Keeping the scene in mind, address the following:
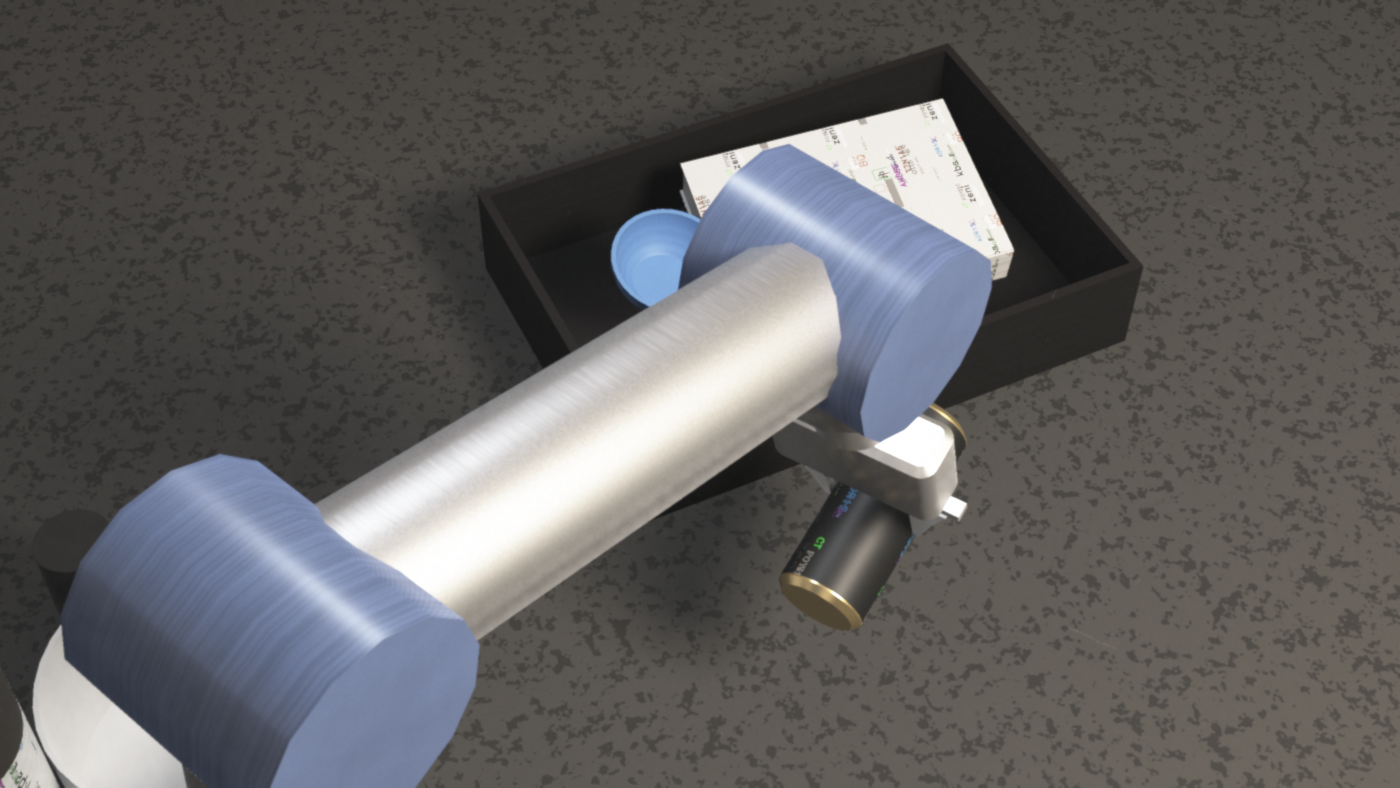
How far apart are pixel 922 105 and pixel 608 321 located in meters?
0.275

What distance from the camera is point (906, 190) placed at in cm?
137.6

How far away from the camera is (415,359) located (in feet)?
4.486

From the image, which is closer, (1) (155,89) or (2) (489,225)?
(2) (489,225)

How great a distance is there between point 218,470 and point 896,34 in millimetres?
1014

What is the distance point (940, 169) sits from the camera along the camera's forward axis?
4.546ft

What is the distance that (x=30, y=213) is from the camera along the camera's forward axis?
146.1 cm

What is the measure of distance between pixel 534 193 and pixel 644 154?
0.086m

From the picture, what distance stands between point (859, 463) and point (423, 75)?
0.684 metres

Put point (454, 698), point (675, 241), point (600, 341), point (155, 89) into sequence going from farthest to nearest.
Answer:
point (155, 89), point (675, 241), point (600, 341), point (454, 698)

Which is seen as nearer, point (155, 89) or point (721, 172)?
point (721, 172)

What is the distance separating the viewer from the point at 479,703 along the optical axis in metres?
1.186

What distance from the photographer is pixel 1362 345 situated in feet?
4.525

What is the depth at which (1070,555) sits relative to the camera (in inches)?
49.59

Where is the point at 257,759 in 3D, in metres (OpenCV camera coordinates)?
(-0.144, 0.119, 0.638)

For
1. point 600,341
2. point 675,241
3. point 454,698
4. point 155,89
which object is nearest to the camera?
point 454,698

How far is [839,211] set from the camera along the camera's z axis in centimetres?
87.9

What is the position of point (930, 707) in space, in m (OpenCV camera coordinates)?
(0.139, 0.189, 1.185)

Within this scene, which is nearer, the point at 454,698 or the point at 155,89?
the point at 454,698

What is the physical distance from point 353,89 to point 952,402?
0.554 m

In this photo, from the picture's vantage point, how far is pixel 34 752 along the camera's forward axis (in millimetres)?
1012

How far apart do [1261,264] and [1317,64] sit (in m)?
0.242

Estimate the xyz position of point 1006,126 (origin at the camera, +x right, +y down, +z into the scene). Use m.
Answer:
(0.222, -0.194, 1.423)
